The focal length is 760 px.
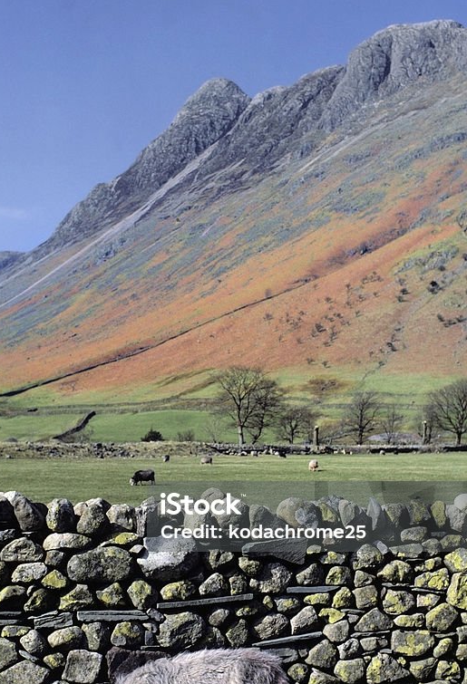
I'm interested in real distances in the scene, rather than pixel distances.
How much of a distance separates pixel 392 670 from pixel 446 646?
1.90 ft

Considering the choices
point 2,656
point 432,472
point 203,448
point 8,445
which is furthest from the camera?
point 203,448

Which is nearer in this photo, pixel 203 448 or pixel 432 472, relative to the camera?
pixel 432 472

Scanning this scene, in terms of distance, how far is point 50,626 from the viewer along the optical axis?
21.3 feet

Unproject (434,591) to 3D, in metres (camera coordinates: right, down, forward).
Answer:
(1.93, 2.40, 7.29)

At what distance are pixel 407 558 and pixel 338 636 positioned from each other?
999 millimetres

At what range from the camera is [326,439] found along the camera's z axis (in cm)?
6542

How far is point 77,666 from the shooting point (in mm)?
6456

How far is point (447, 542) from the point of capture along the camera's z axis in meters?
7.43

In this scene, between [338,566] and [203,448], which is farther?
[203,448]

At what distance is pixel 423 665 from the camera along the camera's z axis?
719 centimetres

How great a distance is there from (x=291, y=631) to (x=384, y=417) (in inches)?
2862

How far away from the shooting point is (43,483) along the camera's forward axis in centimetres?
1861

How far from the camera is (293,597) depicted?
6.98 meters

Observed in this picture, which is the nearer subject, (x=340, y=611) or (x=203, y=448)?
(x=340, y=611)

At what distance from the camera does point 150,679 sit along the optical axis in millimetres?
6009

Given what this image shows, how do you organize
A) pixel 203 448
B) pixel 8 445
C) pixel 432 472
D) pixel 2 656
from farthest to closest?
pixel 203 448, pixel 8 445, pixel 432 472, pixel 2 656

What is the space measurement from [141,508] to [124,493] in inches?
402

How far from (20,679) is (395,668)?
3.45 m

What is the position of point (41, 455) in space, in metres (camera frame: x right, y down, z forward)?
(-9.37, 5.56, 36.46)

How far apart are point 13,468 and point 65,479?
5465mm

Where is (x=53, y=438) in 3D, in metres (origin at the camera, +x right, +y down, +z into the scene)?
(-18.02, 9.76, 74.80)

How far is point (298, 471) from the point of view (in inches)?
1096
